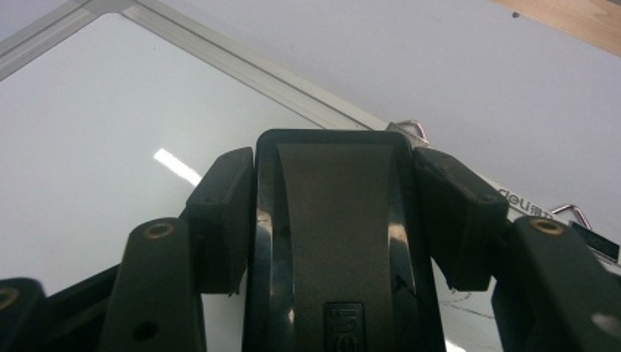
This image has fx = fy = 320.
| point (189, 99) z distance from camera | 137 mm |
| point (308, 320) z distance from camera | 71 mm |
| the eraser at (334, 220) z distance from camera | 84 mm |
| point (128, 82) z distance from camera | 139 mm |
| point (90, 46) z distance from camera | 146 mm |
